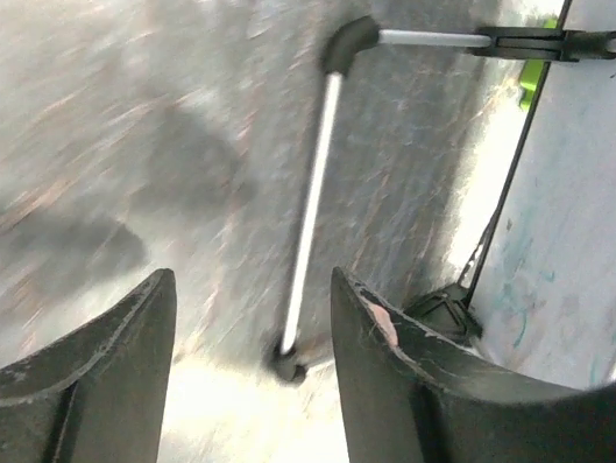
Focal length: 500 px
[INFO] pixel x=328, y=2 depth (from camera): 165 millimetres
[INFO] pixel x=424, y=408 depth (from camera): 66 millimetres
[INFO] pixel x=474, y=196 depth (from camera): 313 millimetres
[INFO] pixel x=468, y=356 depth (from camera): 87 millimetres
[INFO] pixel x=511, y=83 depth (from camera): 286 millimetres
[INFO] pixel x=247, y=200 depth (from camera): 175 millimetres
